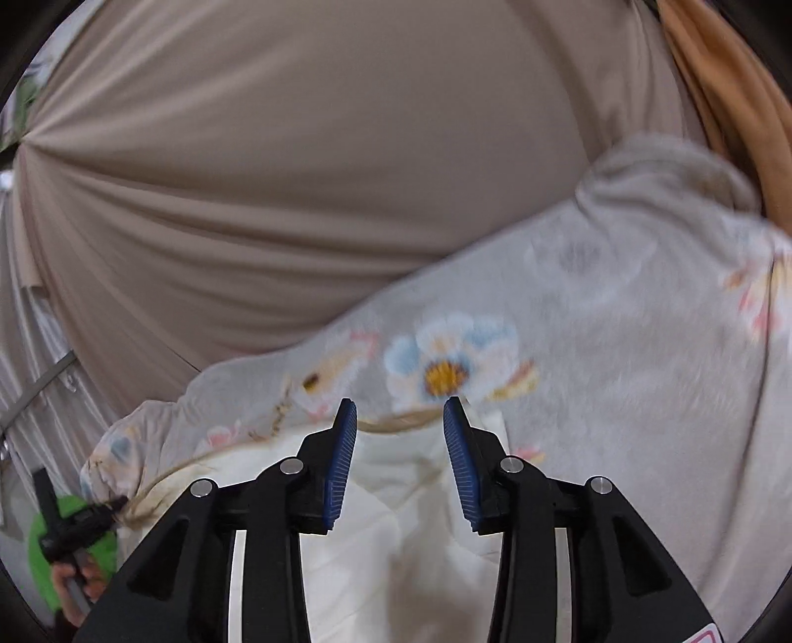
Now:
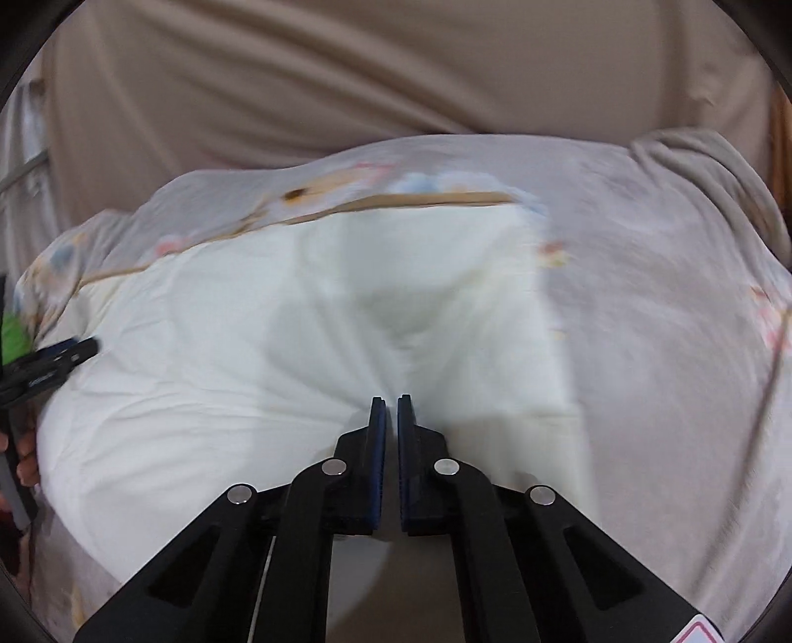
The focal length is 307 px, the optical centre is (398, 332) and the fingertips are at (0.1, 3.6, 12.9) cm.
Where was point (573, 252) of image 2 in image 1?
[544, 367]
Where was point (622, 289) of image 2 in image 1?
[592, 384]
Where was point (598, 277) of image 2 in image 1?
[568, 384]
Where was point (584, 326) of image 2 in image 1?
[561, 440]
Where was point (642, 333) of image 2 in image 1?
[615, 420]
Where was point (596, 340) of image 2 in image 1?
[571, 449]
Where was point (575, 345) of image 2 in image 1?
[553, 462]
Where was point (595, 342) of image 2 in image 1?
[571, 451]
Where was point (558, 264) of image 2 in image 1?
[531, 387]
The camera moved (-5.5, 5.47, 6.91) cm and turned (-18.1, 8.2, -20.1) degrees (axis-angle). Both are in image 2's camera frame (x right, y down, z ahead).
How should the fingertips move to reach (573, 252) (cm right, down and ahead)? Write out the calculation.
Same point in image 1: (544, 367)
Lens distortion: too large to triangulate
Depth ≈ 23.0 cm
Right of the camera ≈ 15.3 cm
Down from the camera ≈ -6.9 cm
From the fingertips = (right, down, depth) − fingertips = (15.3, -6.9, 23.0) − (0.1, 3.6, 12.9) = (15.2, -10.5, 10.1) cm
Between the fingers? no
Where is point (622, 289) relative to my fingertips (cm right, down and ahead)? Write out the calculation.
Same point in image 1: (592, 384)
Lens distortion: too large to triangulate
Depth ≈ 19.7 cm
Right of the camera ≈ 18.0 cm
Down from the camera ≈ -3.5 cm
From the fingertips = (right, down, depth) − fingertips = (18.0, -3.5, 19.7) − (0.1, 3.6, 12.9) = (17.9, -7.1, 6.8) cm
Between the fingers? no
